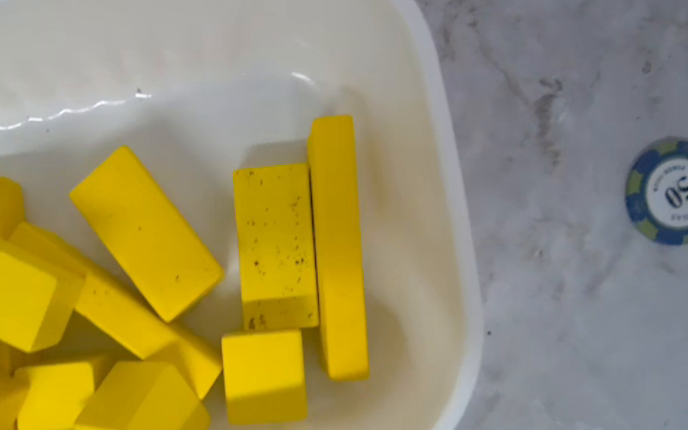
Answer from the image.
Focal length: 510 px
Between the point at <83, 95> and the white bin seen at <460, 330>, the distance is 0.165 metres.
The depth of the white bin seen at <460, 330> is 0.159 metres.
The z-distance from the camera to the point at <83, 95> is 0.201 metres.
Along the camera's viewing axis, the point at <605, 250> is 0.241 metres out.
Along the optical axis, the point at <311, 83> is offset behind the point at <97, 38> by 0.048 metres.
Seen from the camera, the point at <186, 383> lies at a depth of 0.169 metres.
